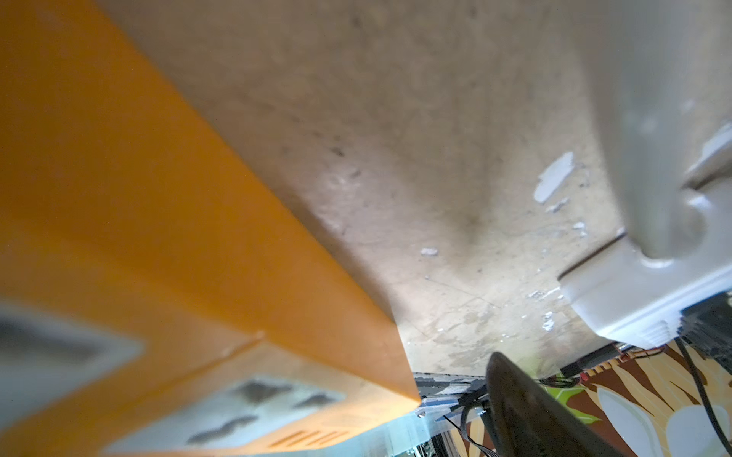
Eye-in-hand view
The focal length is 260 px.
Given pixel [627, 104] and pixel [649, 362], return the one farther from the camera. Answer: Of pixel [627, 104] and pixel [649, 362], the one farther from the camera is pixel [649, 362].
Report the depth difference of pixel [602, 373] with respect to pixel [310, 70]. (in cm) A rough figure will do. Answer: Compared with pixel [310, 70], pixel [602, 373] is farther from the lens by 51 cm.
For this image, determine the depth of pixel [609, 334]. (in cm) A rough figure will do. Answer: In camera coordinates, pixel [609, 334] has a depth of 13 cm.
